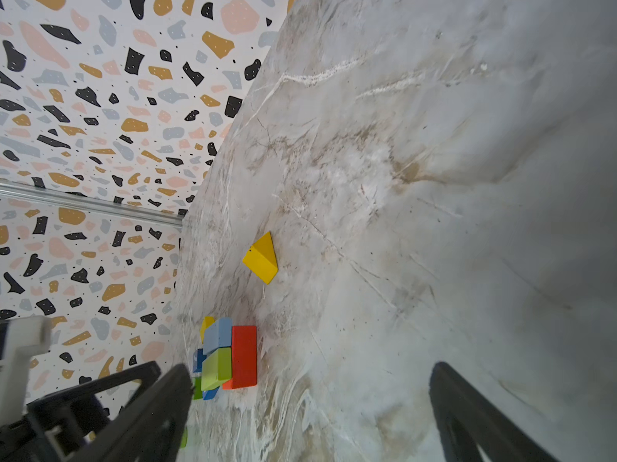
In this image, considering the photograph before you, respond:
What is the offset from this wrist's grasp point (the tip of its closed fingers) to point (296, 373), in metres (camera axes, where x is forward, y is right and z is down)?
(0.139, -0.011, 0.070)

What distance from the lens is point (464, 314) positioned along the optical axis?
0.421ft

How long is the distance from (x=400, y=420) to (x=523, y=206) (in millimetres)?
124

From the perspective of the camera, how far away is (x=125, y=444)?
63mm

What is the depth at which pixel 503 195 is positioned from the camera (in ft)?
0.405

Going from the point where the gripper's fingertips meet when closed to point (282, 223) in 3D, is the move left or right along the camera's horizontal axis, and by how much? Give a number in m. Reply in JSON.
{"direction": "left", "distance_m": 0.031}

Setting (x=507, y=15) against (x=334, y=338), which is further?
(x=334, y=338)

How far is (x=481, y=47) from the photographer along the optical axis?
144mm

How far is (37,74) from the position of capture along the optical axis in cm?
50.2

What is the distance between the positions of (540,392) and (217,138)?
2.351ft

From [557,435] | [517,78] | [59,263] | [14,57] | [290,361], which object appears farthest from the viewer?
[59,263]

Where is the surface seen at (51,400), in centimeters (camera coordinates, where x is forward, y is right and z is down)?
(19.1, -18.6, 11.6)

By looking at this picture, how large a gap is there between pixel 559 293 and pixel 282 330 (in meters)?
0.219

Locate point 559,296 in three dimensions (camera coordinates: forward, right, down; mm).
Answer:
(101, 99, 24)

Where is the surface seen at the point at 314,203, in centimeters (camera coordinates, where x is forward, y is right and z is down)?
(25.6, 0.6, -2.6)

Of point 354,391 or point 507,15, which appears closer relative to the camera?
point 507,15

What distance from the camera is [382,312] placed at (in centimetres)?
16.9

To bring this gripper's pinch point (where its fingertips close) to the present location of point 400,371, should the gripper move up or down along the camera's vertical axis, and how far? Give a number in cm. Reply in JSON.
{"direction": "down", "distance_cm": 2.7}

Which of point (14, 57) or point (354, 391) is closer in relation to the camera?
point (354, 391)

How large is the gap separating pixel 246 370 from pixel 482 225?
10.50 inches

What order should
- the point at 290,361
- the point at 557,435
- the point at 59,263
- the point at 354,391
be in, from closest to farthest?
the point at 557,435
the point at 354,391
the point at 290,361
the point at 59,263

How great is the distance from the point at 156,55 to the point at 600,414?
671 millimetres

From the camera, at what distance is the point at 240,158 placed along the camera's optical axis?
0.484 metres

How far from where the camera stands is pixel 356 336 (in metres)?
0.184

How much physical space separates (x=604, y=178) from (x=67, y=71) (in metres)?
0.754

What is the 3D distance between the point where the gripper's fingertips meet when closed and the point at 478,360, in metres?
0.084

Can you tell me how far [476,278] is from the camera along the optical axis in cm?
12.7
